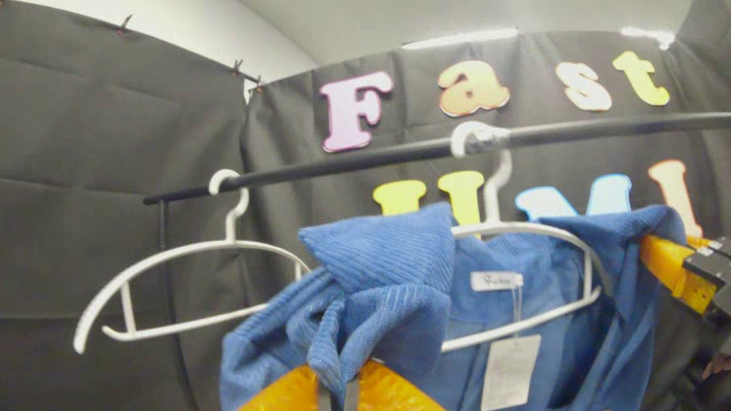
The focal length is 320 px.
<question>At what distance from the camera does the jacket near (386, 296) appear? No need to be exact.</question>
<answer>127 mm</answer>
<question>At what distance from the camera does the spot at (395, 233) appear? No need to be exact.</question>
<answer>163 mm</answer>
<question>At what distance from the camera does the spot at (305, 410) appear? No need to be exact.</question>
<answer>83 mm</answer>
